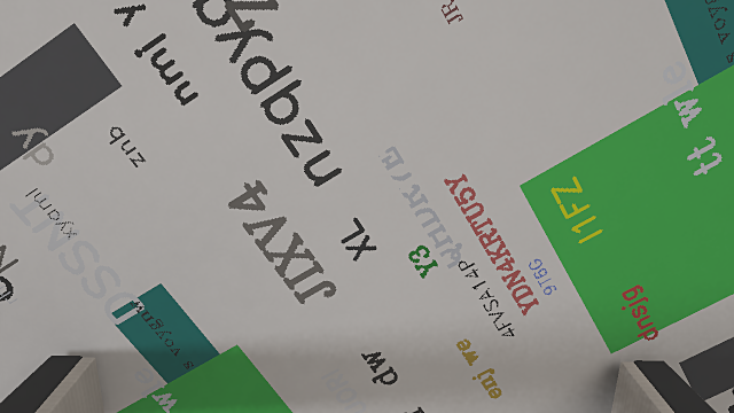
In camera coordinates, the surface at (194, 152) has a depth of 0.08 meters.
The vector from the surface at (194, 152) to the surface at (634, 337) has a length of 0.08 meters.
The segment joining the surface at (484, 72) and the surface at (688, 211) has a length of 0.04 meters.
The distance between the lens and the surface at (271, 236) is 0.09 meters.
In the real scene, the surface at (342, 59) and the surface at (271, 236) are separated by 0.03 meters, point to point.
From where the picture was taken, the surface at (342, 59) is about 0.08 meters away.
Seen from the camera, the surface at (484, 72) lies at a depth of 0.08 meters.
